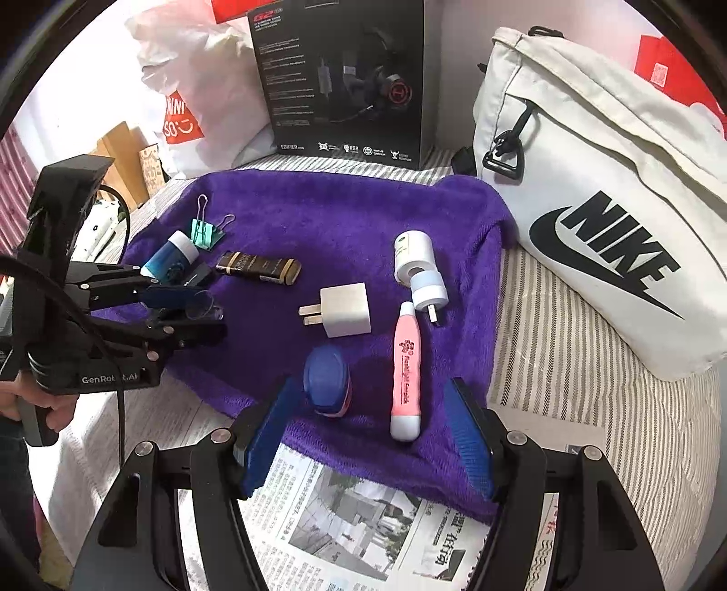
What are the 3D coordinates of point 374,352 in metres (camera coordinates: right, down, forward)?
(0.003, 0.027, 0.176)

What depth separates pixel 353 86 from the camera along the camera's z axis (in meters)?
0.234

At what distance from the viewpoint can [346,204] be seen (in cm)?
24.3

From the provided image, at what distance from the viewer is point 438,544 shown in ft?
0.366

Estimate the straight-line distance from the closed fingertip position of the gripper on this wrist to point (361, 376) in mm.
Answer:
39

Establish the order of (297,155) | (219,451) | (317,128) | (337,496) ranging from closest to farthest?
(219,451) < (337,496) < (317,128) < (297,155)

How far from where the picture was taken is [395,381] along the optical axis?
153 millimetres

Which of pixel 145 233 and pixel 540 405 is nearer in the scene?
pixel 540 405

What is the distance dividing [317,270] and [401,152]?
188 millimetres

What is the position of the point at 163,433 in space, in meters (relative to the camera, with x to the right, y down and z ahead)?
(-0.153, 0.092, 0.152)

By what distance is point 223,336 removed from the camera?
182 mm

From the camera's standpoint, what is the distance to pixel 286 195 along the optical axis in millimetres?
258

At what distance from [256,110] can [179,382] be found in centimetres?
34.8

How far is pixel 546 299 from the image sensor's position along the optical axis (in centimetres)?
19.7

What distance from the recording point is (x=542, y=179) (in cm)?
16.1

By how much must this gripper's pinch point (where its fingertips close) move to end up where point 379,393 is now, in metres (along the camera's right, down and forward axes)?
(0.005, 0.013, 0.033)

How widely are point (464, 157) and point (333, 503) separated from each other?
36.3 cm

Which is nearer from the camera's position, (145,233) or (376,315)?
(376,315)

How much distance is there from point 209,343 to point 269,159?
30.4cm

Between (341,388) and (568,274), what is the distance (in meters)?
0.194

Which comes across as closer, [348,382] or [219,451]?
[219,451]

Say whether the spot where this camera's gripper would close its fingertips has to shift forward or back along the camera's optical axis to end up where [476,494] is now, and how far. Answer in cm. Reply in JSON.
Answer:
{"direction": "back", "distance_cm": 3.1}

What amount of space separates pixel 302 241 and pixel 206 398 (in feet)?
0.508

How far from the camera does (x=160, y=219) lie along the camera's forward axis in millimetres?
230

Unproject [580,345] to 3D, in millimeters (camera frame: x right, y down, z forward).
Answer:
(166, 28, 172)

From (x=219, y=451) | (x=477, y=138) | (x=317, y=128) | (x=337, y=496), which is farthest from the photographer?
(x=317, y=128)

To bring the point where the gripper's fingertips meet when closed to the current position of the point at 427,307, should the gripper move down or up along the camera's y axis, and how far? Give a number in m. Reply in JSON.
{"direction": "up", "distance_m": 0.038}
